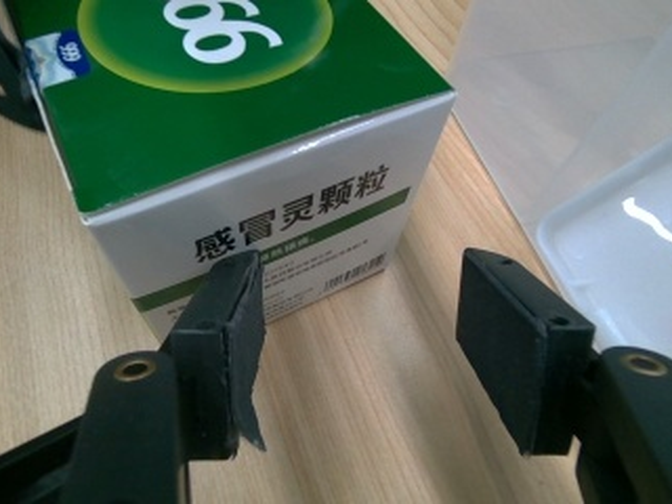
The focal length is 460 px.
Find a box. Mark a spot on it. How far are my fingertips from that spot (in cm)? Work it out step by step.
Where the fingertips would meet: pixel (360, 278), depth ≈ 11.2 cm
Box: pixel (246, 114), depth ≈ 7.1 cm
Ahead = object depth - fingertip depth = 7.1 - 11.2 = -4.1 cm
Right of the fingertips ≈ -2.1 cm
Down from the fingertips ≈ -2.8 cm
Straight-line distance = √(ahead² + right² + down²) = √((-4.1)² + (-2.1)² + (-2.8)²) = 5.4 cm
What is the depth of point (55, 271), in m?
0.15
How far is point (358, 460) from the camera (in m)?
0.13
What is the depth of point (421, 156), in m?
0.09
